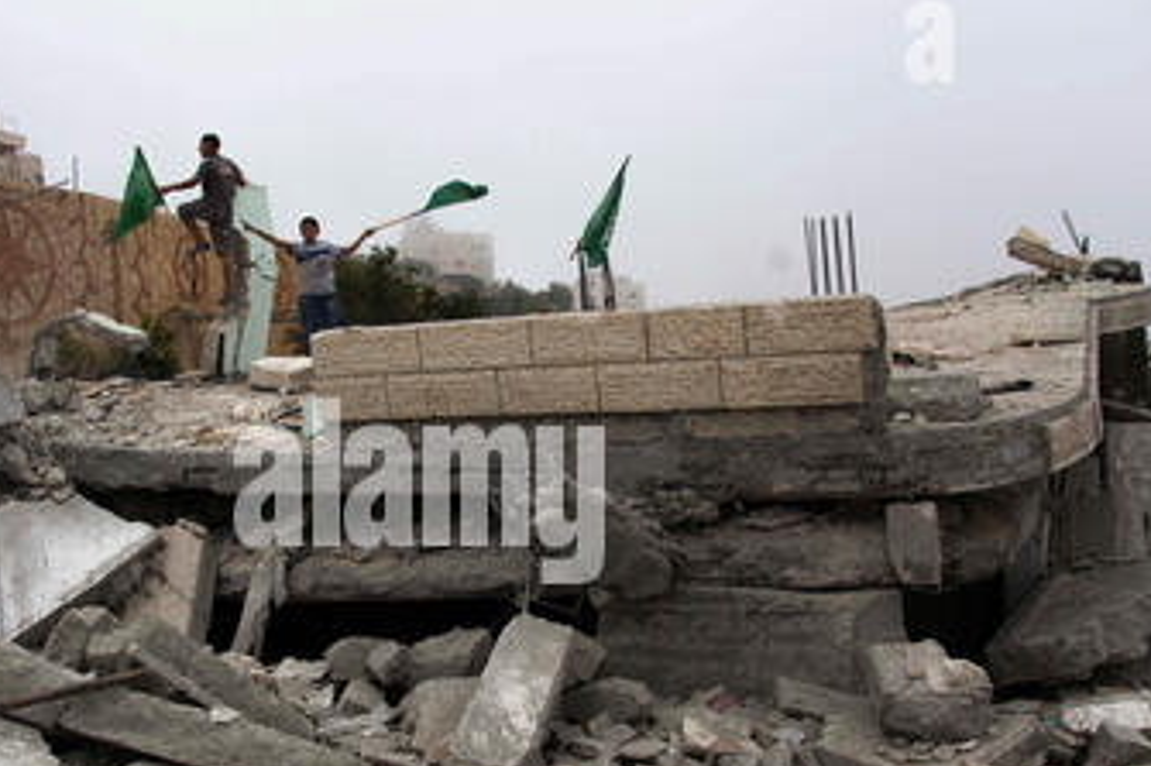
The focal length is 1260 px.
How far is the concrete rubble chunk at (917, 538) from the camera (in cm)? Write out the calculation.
Edges: (911, 501), (917, 588)
Physical size: about 38.0 cm
Size in the image = sqrt((917 - 911)^2 + (588 - 501)^2) = 87 px
Distance = focal length * physical size / size in the image = 1260 * 38.0 / 87 = 550.3 cm
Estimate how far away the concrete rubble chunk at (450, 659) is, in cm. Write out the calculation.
Edges: (408, 656), (492, 644)
Physical size: about 37.7 cm
Size in the image = sqrt((492 - 408)^2 + (656 - 644)^2) = 85 px
Distance = focal length * physical size / size in the image = 1260 * 37.7 / 85 = 558.8 cm
